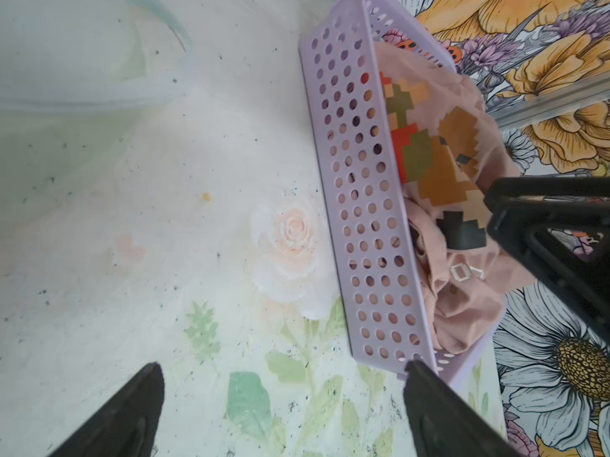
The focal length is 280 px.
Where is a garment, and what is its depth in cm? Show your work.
Pixel: (452, 120)
Edges: (437, 67), (489, 329)
Apparent span = √((489 − 437)² + (329 − 67)²) = 267 px
Actual span ≈ 22.8 cm
Depth = focal length × actual span / apparent span = 280 × 22.8 / 267 = 23.9 cm
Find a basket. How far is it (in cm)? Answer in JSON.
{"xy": [387, 323], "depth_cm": 24.0}
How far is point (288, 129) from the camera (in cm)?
27.1
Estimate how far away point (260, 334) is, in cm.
21.0
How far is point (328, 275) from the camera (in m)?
0.275
